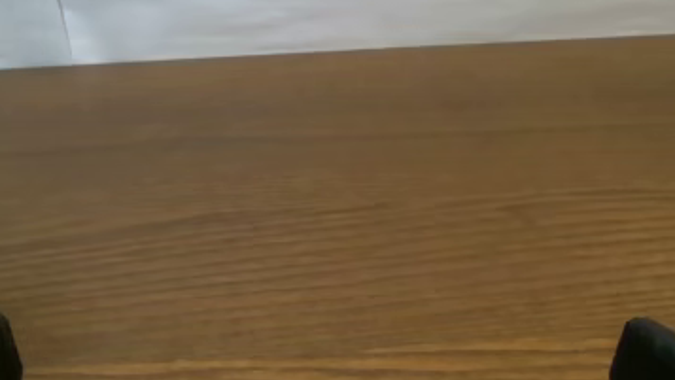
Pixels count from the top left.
The spot at pixel [78, 216] is at a depth of forty-two centimetres.
The spot at pixel [235, 280] is at a depth of thirty-seven centimetres.
The spot at pixel [157, 191] is at a depth of forty-four centimetres.
The spot at pixel [545, 310] is at a depth of thirty-four centimetres.
The spot at pixel [286, 363] is at a depth of thirty-two centimetres.
The spot at pixel [188, 137] is at a depth of fifty centimetres.
